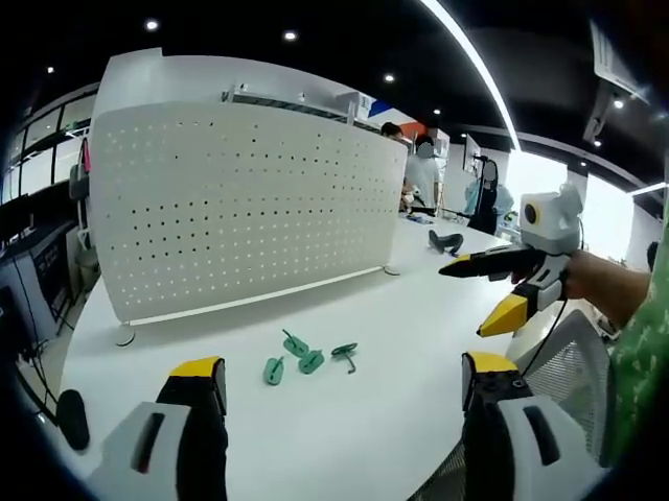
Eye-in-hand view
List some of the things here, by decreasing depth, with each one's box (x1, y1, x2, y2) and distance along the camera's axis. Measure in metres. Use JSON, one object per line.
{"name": "black plastic object", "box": [429, 230, 464, 258], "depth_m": 0.930}
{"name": "green plastic hook", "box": [331, 343, 357, 374], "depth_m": 0.321}
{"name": "green plastic hook", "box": [282, 330, 309, 358], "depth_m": 0.321}
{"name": "white pegboard", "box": [91, 102, 407, 321], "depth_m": 0.292}
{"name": "green plastic hook", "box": [299, 350, 324, 375], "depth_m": 0.292}
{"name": "green plastic hook", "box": [263, 357, 284, 385], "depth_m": 0.262}

